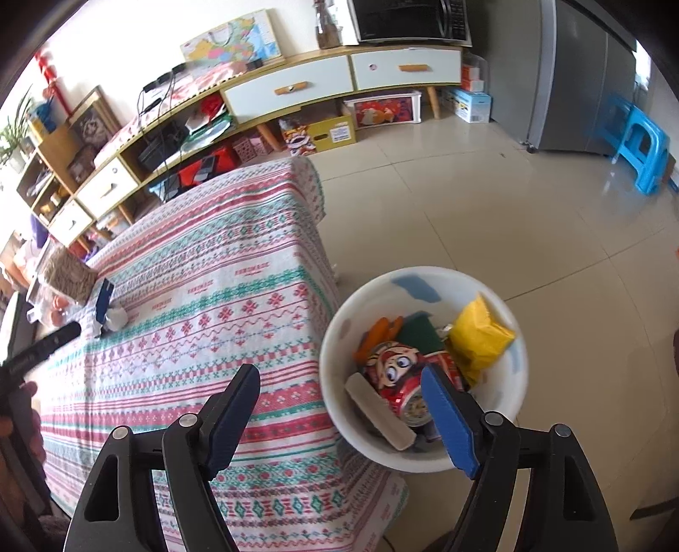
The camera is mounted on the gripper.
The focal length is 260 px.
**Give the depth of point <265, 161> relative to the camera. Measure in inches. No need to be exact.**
From the viewpoint of this photo, point <265, 161> is 39 in away.

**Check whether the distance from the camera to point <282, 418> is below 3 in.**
no

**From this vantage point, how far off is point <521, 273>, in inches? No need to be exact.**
Measured from the camera, point <521, 273> is 22 in away.

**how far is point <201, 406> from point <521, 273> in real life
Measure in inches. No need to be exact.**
As the crow flies, point <521, 273> to point <201, 406> is 28 in.

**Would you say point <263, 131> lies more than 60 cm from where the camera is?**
yes

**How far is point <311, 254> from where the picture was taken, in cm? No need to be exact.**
The distance from the camera to point <311, 254> is 32 cm.

